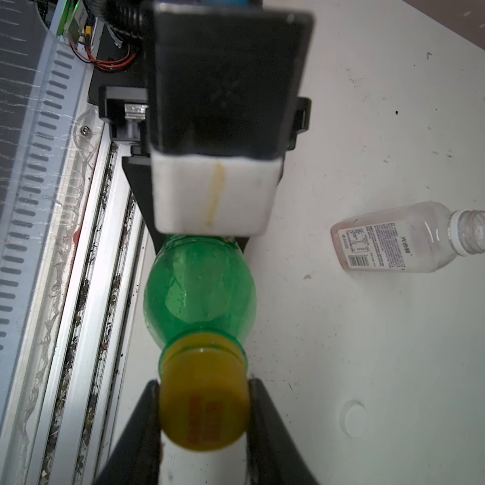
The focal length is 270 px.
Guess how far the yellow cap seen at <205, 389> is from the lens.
~8.0 cm
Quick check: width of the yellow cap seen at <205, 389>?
~2.7 cm
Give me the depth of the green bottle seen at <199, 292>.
~11.5 cm
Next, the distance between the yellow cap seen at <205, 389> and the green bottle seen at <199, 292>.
~4.1 cm
